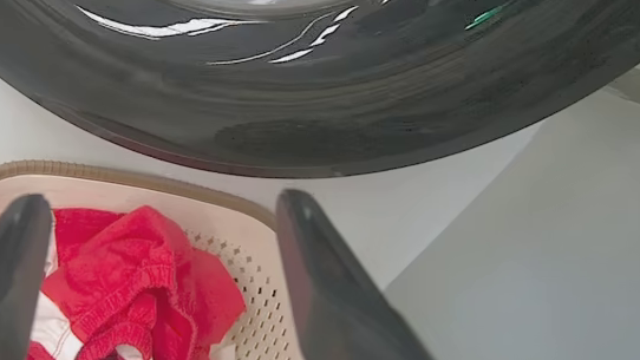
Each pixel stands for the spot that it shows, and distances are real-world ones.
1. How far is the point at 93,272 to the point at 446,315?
51.8 cm.
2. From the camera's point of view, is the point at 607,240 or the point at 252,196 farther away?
The point at 607,240.
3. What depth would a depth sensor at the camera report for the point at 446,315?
80.3 cm.
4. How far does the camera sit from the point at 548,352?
85.3 cm.
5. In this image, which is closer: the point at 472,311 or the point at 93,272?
The point at 93,272.
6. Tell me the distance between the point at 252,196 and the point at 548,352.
51.7 cm.
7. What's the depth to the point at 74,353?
38.5 cm.
